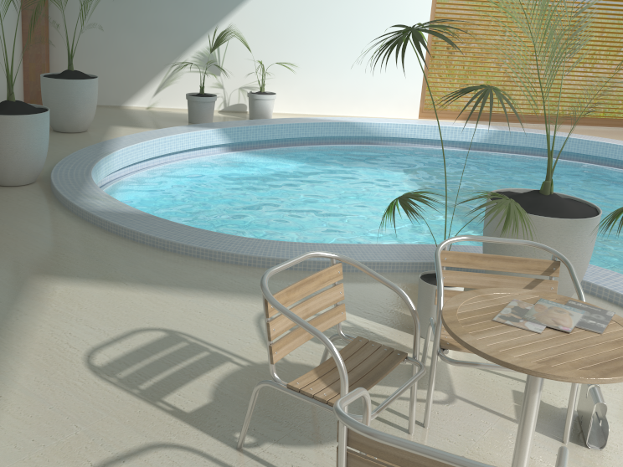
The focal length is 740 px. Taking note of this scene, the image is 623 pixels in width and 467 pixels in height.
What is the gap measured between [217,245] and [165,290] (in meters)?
0.69

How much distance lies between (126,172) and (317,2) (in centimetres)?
419

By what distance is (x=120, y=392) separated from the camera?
10.9 feet

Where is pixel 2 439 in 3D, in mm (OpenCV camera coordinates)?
(-1224, 819, 2927)

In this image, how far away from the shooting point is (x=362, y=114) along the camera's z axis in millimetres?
11097

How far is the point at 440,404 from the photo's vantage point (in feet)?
11.4

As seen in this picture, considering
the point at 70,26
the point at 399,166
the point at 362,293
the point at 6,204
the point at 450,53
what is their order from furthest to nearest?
1. the point at 450,53
2. the point at 70,26
3. the point at 399,166
4. the point at 6,204
5. the point at 362,293

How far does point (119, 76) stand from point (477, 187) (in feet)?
17.1

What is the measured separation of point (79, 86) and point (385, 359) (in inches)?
251

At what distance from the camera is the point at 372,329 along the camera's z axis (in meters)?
4.18

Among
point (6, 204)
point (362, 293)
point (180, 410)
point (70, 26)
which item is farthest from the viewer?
point (70, 26)

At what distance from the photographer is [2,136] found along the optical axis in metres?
5.99

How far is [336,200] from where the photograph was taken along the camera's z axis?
761cm

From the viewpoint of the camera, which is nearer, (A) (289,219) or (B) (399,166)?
(A) (289,219)

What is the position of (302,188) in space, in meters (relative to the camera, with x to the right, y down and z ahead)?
(-0.10, -0.48, 7.95)

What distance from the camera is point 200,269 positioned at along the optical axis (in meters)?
4.81

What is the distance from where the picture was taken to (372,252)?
16.9 feet

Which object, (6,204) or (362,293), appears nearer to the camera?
(362,293)

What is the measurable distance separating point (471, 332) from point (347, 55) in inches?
344

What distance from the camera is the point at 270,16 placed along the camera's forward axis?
10411 mm

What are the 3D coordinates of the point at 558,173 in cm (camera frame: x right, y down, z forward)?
(314, -77, 962)

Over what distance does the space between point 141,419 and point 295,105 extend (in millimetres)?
8207
